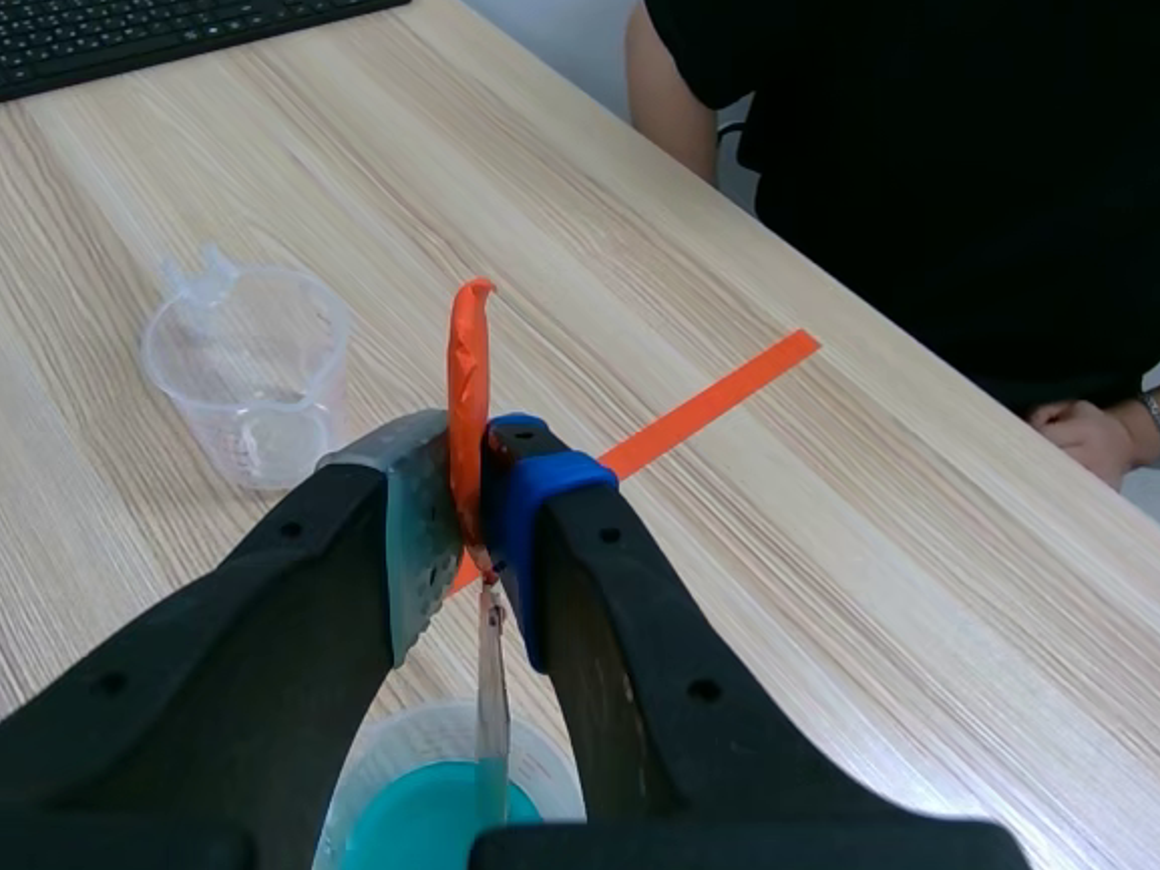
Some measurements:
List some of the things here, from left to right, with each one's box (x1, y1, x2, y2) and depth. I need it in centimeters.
1. clear plastic measuring cup: [143, 245, 350, 488]; 43.3 cm
2. orange tape strip: [450, 330, 820, 595]; 47.4 cm

